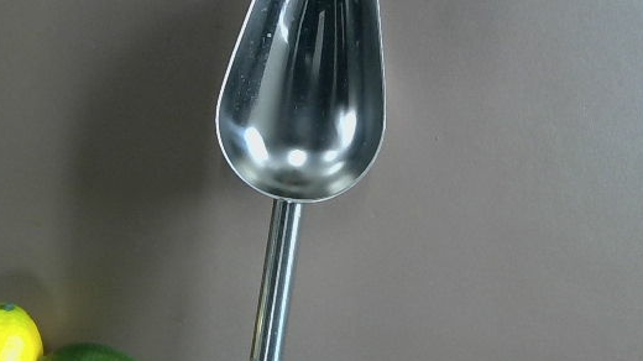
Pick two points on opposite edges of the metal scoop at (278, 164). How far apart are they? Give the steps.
True size ≈ 8.3 cm
Edges: (229, 164), (371, 164)
Apparent size = 371 - 229 = 142 px
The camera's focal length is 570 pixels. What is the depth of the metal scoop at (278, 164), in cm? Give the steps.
Distance = focal length · true size / apparent size = 570 · 8.3 / 142 = 33.3 cm
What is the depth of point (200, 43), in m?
0.372
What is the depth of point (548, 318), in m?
0.380
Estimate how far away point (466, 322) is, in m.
0.381
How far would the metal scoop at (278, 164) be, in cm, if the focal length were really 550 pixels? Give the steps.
Distance = focal length · true size / apparent size = 550 · 8.3 / 142 = 32.1 cm
